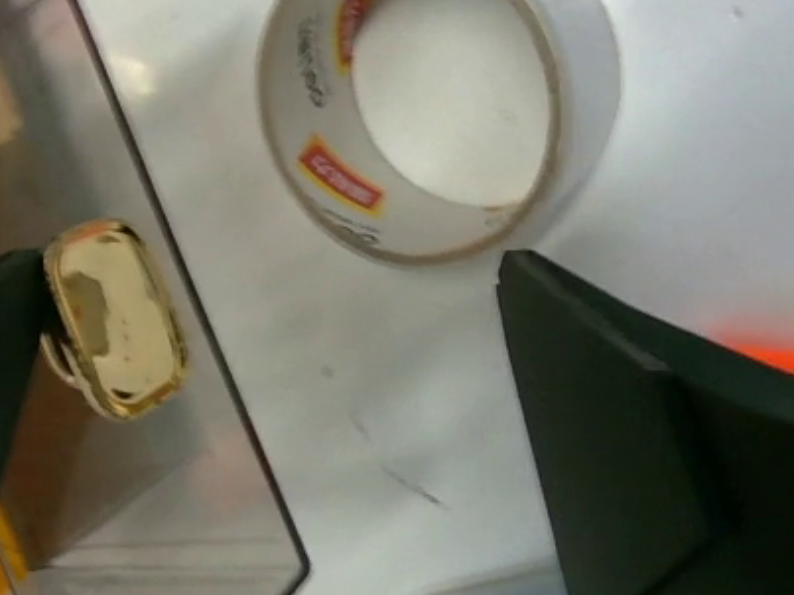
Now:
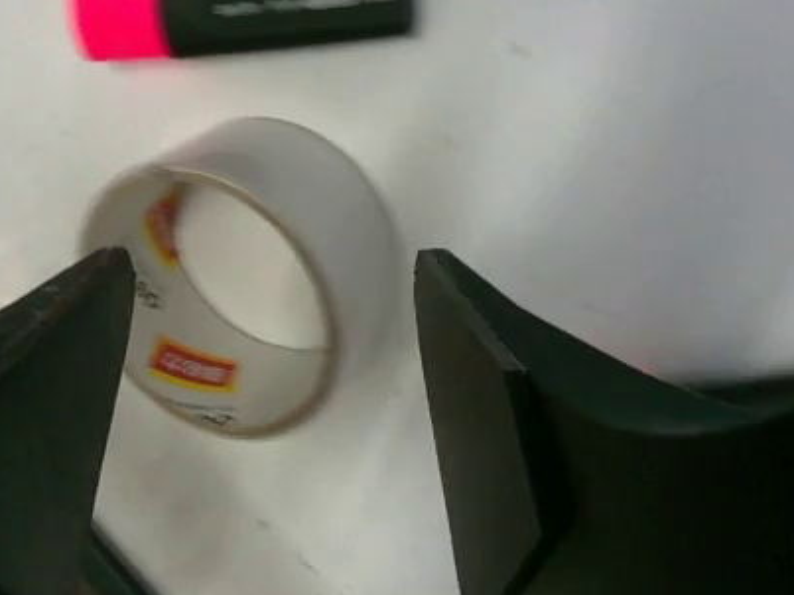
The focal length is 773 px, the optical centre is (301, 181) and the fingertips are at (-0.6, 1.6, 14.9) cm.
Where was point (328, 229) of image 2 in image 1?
[578, 59]
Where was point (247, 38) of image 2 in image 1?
out of view
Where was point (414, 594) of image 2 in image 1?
[467, 490]
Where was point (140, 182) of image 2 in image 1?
out of view
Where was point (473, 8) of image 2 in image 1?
out of view
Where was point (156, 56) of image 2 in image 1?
out of view
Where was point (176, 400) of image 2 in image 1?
[321, 205]
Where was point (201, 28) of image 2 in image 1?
out of view
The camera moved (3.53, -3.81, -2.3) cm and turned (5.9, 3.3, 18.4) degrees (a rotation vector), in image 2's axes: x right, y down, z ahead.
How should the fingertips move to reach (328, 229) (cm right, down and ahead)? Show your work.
Match in image 1: (578, 59)
Lens distortion: small
With the camera's turn undone = (578, 59) rotated by (-5.9, -3.3, -18.4) degrees = (487, 68)
Disparity in y = 68 - 229 = -161 px
Pixels from centre = 68 - 181 = -113 px
Depth = (focal length * move down - pixels from centre * move ahead) / disparity = (773 * (-3.81) - (-113) * (-2.3)) / (-161) = (-2945.13 - 259.9) / (-161) = -3205.03 / (-161) = 19.9 cm
Right of the camera = (x - centre x) * depth / focal length = (328 - 301) * 19.9 / 773 = 0.7 cm
Down from the camera = (y - centre y) * depth / focal length = (229 - 181) * 19.9 / 773 = 1.2 cm
From the fingertips = (right, down, depth) - fingertips = (0.7, 1.2, 19.9) - (-0.6, 1.6, 14.9) = (1.3, -0.4, 5.0) cm
If I closed now, would that point be between the fingertips? no
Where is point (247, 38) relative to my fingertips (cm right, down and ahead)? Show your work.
Match in image 1: out of view, so can't triangulate
Depth: about 21.2 cm
Right of the camera = (x - centre x) * depth / focal length = (247 - 301) * 21.2 / 773 = -1.5 cm
Down from the camera = (y - centre y) * depth / focal length = (38 - 181) * 21.2 / 773 = -3.9 cm
From the fingertips = (right, down, depth) - fingertips = (-1.5, -3.9, 21.2) - (-0.6, 1.6, 14.9) = (-0.9, -5.5, 6.3) cm
If I closed now, would that point be between the fingertips? no
